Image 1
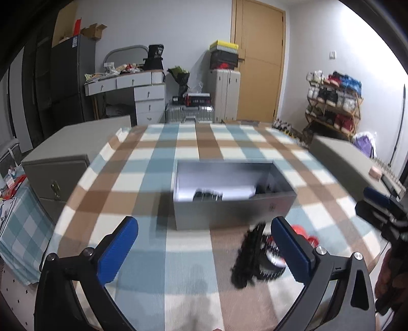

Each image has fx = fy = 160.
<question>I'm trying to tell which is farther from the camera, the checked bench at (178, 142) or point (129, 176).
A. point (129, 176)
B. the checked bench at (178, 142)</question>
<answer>B</answer>
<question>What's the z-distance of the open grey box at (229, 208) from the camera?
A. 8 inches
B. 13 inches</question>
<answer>A</answer>
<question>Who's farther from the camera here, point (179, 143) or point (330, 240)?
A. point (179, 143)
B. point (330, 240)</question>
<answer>A</answer>
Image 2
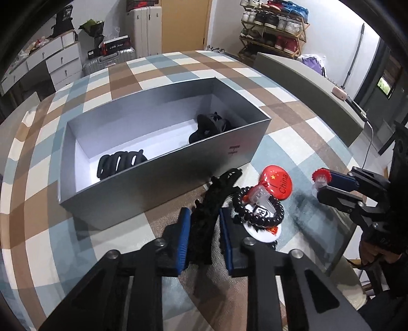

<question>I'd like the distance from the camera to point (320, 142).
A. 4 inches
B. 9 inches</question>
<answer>B</answer>
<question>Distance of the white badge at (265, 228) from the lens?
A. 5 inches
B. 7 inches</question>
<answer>A</answer>
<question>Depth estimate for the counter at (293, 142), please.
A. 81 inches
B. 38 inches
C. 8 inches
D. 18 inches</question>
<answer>C</answer>
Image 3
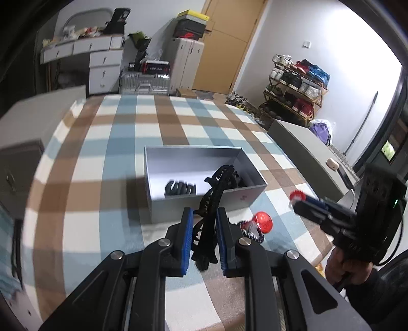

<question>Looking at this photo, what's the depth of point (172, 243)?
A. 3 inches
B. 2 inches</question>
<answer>A</answer>
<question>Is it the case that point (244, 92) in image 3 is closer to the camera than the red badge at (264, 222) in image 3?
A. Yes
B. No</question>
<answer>B</answer>
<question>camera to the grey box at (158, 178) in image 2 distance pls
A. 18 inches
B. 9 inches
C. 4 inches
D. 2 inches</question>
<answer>C</answer>
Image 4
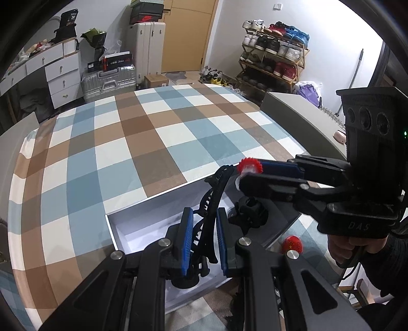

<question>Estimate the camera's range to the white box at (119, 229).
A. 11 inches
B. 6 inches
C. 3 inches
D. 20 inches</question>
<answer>B</answer>
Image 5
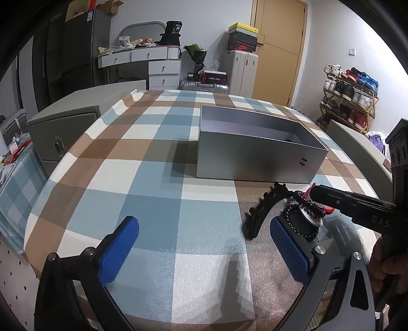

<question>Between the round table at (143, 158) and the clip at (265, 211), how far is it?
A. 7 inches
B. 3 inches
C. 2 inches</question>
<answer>A</answer>
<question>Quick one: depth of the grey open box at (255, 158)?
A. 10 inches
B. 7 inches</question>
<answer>B</answer>
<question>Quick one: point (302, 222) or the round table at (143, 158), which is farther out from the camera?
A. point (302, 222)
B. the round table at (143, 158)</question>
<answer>B</answer>
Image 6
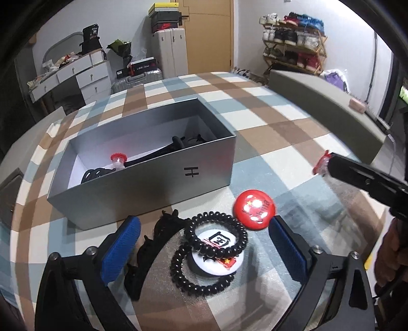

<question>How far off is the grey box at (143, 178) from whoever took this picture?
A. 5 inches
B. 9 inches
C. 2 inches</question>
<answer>A</answer>
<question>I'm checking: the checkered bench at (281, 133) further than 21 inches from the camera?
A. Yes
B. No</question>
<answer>B</answer>
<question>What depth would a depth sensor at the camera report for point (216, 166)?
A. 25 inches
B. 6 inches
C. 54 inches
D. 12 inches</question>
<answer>B</answer>
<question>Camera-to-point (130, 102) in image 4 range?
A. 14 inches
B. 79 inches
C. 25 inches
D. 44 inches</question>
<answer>A</answer>
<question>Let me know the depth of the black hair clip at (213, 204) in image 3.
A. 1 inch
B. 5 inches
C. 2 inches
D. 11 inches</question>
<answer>B</answer>
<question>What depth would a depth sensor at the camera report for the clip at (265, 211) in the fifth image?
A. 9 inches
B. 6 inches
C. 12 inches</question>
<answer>B</answer>
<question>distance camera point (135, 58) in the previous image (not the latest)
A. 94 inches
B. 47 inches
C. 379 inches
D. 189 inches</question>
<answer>B</answer>
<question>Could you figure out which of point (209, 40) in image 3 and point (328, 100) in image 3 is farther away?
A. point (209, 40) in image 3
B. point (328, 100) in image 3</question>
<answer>A</answer>
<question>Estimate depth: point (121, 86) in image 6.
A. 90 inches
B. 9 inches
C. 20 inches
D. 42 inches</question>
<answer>D</answer>
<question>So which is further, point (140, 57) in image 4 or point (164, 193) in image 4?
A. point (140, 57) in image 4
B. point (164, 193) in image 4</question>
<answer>A</answer>
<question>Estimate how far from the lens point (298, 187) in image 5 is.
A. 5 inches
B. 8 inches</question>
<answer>B</answer>
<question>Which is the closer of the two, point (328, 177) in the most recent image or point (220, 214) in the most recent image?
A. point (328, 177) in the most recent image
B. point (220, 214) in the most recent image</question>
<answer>B</answer>
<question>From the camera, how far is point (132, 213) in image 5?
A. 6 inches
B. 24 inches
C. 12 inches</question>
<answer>A</answer>
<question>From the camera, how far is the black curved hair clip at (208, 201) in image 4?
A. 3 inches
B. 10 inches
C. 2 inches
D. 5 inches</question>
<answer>D</answer>
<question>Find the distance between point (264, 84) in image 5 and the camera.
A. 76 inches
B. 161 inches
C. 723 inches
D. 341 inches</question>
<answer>A</answer>
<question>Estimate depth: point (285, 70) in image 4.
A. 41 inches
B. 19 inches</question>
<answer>A</answer>
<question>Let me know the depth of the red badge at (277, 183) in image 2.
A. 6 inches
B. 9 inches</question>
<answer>A</answer>
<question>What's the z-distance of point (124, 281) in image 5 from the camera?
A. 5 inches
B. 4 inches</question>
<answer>B</answer>
